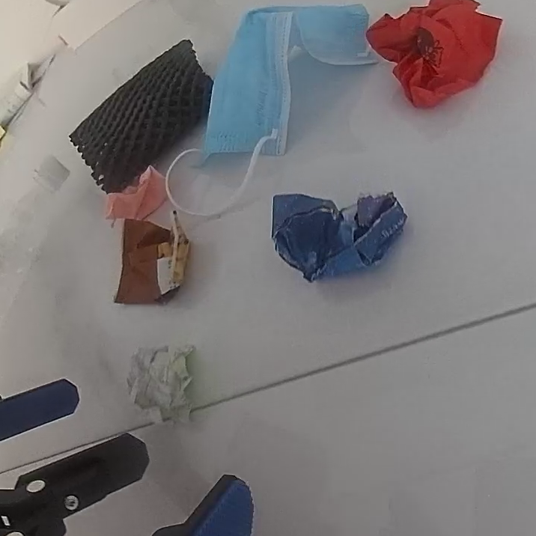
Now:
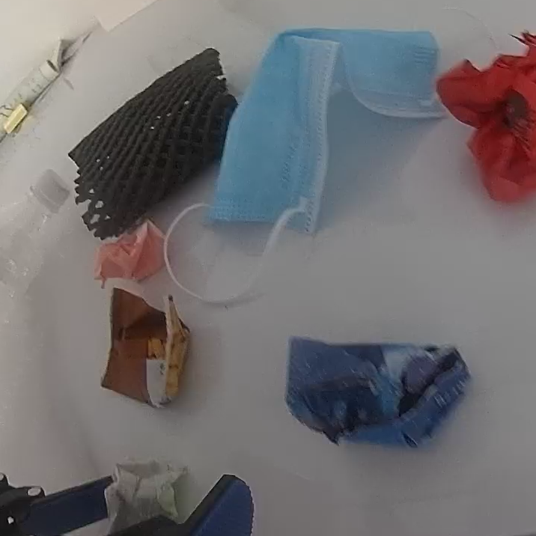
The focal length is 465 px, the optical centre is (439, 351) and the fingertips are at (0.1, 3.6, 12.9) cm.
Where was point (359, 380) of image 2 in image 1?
[324, 216]
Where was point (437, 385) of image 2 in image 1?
[382, 220]
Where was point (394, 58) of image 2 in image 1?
[334, 24]
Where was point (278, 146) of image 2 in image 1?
[253, 93]
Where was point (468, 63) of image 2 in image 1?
[387, 15]
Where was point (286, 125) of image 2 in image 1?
[257, 77]
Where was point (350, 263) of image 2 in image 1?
[313, 168]
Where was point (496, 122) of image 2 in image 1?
[412, 53]
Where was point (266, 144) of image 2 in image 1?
[244, 93]
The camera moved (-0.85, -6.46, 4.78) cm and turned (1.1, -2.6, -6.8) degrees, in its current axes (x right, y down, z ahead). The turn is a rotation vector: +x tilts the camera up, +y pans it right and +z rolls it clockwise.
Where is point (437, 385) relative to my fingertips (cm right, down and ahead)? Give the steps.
Match in image 1: (382, 220)
Lens distortion: small
Without the rotation = (382, 220) rotated by (-1.1, 2.6, 6.8) degrees = (419, 226)
Shift in y = 226 - 385 = -159 px
Pixels from centre = 226 - 351 = -125 px
Depth = (focal length × move down - pixels from centre × move ahead) / shift = (465 × (-6.46) - (-125) × 4.78) / (-159) = (-3003.9 - (-597.5)) / (-159) = -2406.4 / (-159) = 15.1 cm
Right of the camera = (x - centre x) × depth / focal length = (437 - 439) × 15.1 / 465 = -0.1 cm
Down from the camera = (y - centre y) × depth / focal length = (385 - 351) × 15.1 / 465 = 1.1 cm
From the fingertips = (right, down, depth) - fingertips = (-0.1, 1.1, 15.1) - (0.1, 3.6, 12.9) = (-0.2, -2.5, 2.2) cm
Between the fingers? no
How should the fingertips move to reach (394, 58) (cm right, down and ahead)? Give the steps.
Match in image 1: (334, 24)
Lens distortion: too large to triangulate
Depth by eye ≈ 18.6 cm
Right of the camera ≈ -2.1 cm
Down from the camera ≈ -13.8 cm
From the fingertips = (right, down, depth) - fingertips = (-2.1, -13.8, 18.6) - (0.1, 3.6, 12.9) = (-2.2, -17.4, 5.7) cm
Between the fingers? no
